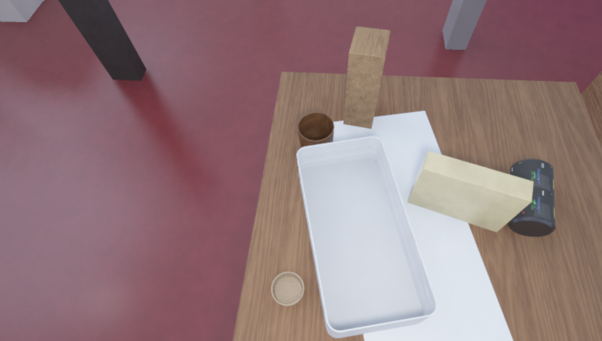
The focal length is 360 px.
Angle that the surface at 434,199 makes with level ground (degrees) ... 90
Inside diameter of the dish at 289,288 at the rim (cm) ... 4.9
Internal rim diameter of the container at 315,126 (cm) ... 6.5
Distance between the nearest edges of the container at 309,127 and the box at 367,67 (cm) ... 5.1
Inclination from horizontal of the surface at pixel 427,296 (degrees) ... 90
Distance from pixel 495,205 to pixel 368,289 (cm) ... 24.0
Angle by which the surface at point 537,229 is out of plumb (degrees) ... 0
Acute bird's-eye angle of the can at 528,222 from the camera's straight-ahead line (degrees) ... 23
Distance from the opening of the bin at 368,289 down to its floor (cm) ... 7.4
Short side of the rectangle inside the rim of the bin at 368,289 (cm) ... 15.3
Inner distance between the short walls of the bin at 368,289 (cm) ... 30.7
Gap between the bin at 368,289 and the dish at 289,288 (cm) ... 2.3
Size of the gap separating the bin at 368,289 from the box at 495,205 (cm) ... 3.2
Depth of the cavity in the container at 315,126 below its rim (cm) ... 7.2
